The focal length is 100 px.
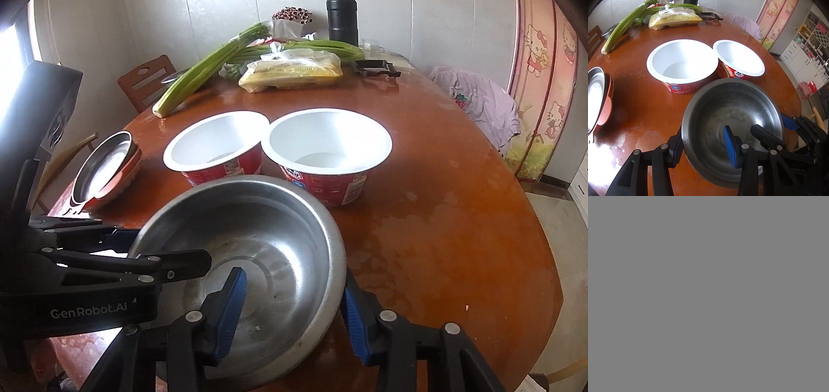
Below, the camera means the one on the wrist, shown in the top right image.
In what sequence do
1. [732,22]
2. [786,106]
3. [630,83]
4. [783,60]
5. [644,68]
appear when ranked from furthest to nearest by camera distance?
[783,60] > [732,22] > [786,106] > [644,68] > [630,83]

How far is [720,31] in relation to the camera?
1.106 feet

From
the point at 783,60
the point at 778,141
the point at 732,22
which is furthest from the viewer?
the point at 783,60

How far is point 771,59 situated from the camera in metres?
0.312

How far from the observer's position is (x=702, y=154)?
0.106 metres

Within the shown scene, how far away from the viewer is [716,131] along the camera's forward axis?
0.453 ft

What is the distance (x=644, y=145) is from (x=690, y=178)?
0.083 m

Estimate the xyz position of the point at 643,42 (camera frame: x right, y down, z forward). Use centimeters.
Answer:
(-20.5, -18.2, 22.4)

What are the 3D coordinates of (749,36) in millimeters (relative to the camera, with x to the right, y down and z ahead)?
(206, -316, 391)

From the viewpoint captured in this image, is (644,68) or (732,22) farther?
(732,22)

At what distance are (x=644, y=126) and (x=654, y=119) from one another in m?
0.020

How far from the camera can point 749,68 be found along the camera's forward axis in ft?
0.644

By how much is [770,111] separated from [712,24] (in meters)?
0.443

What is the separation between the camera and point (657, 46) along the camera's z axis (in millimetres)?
219

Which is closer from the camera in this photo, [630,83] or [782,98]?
[630,83]

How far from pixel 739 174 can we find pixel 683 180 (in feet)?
0.252

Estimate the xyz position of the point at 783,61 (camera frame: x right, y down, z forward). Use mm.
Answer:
(2281, -1134, 2142)

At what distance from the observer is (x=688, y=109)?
0.104 meters

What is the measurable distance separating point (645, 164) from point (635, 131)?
0.266 feet

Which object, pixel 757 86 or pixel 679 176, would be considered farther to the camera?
pixel 757 86

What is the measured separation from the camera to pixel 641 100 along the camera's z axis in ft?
0.459

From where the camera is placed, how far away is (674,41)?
0.150 m

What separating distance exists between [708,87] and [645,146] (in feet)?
0.410
